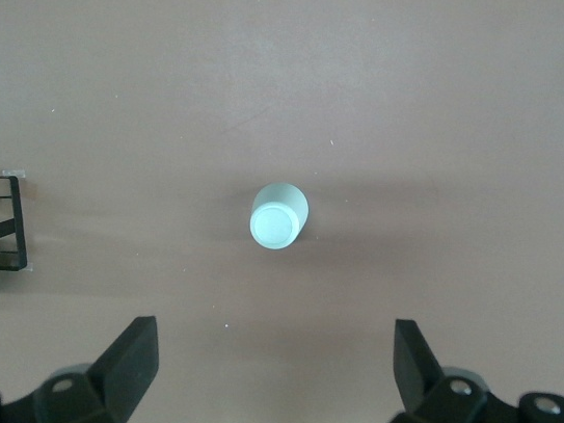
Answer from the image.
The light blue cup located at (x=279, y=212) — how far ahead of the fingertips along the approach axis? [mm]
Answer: About 294 mm
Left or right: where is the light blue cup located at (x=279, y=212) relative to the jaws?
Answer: Left
